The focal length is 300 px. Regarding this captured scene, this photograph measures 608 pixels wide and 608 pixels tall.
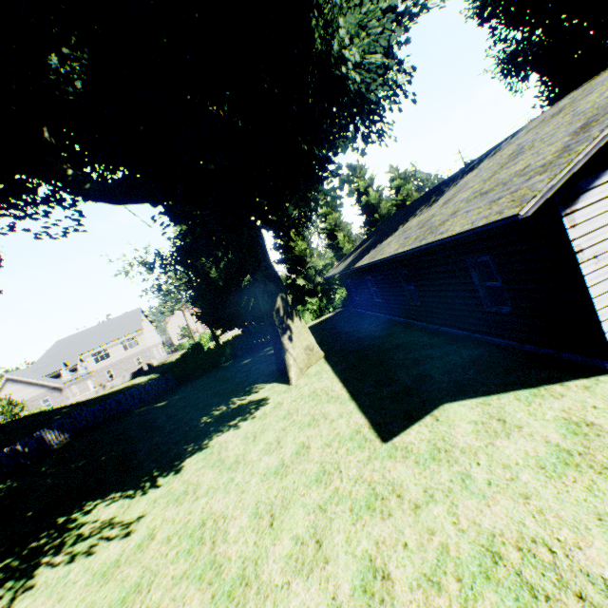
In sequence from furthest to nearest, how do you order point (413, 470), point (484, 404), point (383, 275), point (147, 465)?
point (383, 275) > point (147, 465) > point (484, 404) > point (413, 470)

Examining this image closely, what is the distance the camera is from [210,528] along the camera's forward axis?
638 cm

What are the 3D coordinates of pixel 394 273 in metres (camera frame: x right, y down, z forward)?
(4.18, -1.42, 14.02)

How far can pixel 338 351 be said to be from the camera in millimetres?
15547

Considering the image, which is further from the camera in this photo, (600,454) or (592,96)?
(592,96)

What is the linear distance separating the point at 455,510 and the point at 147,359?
197 ft

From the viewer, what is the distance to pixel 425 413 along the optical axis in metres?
7.09

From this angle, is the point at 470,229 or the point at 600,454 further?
the point at 470,229

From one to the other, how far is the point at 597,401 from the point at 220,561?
718cm

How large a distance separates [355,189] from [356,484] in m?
33.4

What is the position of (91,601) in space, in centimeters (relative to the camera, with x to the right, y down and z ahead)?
(-405, 568, 579)

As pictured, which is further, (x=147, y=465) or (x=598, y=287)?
(x=147, y=465)

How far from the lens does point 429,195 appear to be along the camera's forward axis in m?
15.5

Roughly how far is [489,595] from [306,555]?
2588 millimetres

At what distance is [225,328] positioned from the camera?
3334 centimetres

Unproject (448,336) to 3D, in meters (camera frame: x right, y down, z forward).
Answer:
(5.28, 1.19, 11.07)

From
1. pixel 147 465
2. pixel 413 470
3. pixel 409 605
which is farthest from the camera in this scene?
pixel 147 465

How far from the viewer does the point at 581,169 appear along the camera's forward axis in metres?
5.52

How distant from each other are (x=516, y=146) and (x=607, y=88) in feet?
7.79

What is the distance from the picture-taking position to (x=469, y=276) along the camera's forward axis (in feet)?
29.0

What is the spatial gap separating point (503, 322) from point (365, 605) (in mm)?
7242

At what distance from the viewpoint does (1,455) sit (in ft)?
48.8

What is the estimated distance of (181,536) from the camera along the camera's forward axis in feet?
21.5
